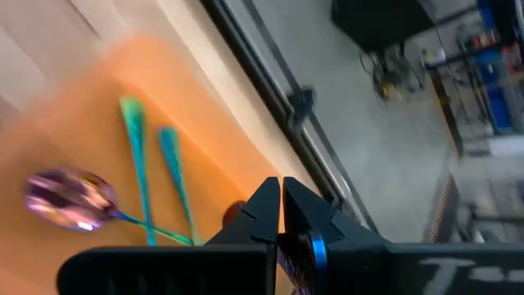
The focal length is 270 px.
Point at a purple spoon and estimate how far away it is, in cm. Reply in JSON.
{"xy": [66, 201], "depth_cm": 18.4}
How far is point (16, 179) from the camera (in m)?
0.19
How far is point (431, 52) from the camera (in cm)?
309.6
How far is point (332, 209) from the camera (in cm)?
7.7
